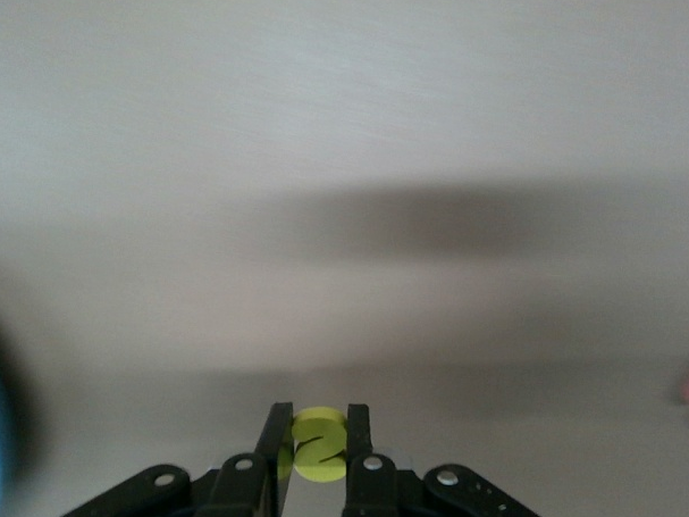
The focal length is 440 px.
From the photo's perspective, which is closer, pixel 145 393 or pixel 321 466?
pixel 321 466

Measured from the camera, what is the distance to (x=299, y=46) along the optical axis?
165 millimetres

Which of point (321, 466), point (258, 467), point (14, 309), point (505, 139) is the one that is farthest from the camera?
point (14, 309)

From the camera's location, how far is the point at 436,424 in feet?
0.638

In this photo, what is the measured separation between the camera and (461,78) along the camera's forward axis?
0.525 ft

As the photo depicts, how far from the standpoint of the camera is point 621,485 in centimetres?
18.9

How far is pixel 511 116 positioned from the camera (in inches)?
6.33

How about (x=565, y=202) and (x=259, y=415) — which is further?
(x=259, y=415)

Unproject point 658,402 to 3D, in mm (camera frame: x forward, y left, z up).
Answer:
(178, -130, -59)

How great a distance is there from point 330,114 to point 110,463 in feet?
0.672

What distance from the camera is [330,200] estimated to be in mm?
177

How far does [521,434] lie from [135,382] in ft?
0.591

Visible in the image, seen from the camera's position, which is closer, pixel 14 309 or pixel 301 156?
pixel 301 156

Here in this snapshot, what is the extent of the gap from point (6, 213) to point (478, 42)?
21.3 cm

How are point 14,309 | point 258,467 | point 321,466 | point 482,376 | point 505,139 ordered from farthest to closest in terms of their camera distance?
point 14,309
point 482,376
point 505,139
point 321,466
point 258,467

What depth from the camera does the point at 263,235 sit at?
0.184 metres

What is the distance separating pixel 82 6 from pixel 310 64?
94mm

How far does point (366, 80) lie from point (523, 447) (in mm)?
168

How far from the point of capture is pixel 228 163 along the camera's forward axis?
17.9 centimetres

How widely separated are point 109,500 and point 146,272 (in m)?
0.113

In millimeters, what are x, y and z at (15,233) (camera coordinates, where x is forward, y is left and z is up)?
(200, 151, 11)

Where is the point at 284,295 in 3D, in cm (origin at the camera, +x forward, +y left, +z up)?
(18.9, 2.6, -1.6)

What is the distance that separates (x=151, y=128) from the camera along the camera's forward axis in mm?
180
